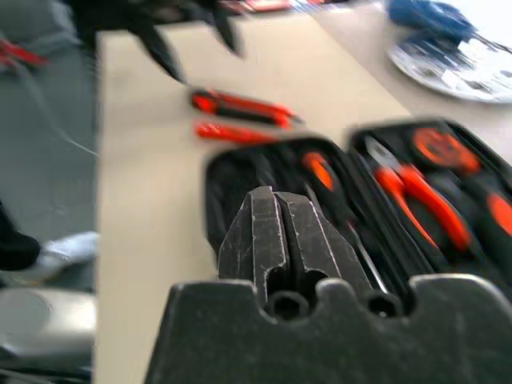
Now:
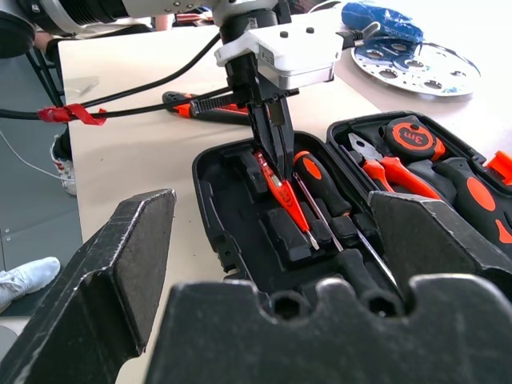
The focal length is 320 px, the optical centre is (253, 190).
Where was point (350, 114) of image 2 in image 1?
[376, 119]
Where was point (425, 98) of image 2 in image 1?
[464, 103]
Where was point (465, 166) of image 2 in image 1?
[494, 184]
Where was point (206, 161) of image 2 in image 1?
[219, 162]
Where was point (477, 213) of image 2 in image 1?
[496, 236]
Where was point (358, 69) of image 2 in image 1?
[395, 67]
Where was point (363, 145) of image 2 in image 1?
[382, 152]
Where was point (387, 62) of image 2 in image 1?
[429, 61]
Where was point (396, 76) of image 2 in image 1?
[436, 76]
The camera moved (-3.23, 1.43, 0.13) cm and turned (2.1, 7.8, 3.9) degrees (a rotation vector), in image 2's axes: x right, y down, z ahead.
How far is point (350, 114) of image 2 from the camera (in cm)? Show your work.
Match in image 1: (376, 119)
Lens distortion: small
Corrected for the turn = (376, 119) rotated by (-2.1, -7.8, -3.9) degrees = (323, 127)
Shift in x = 323 - 350 = -27 px
Pixels from centre = 323 - 253 = 70 px
Depth = (focal length * move right - pixels from centre * move ahead) / shift = (320 * (-3.23) - 70 * 0.13) / (-27) = (-1033.6 - 9.1) / (-27) = -1042.7 / (-27) = 38.6 cm
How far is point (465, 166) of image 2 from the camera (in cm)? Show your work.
Match in image 1: (494, 184)
Lens distortion: small
Corrected for the turn = (494, 184) rotated by (-2.1, -7.8, -3.9) degrees = (431, 182)
Shift in x = 431 - 465 = -34 px
Pixels from centre = 431 - 253 = 178 px
Depth = (focal length * move right - pixels from centre * move ahead) / shift = (320 * (-3.23) - 178 * 0.13) / (-34) = (-1033.6 - 23.14) / (-34) = -1056.74 / (-34) = 31.1 cm
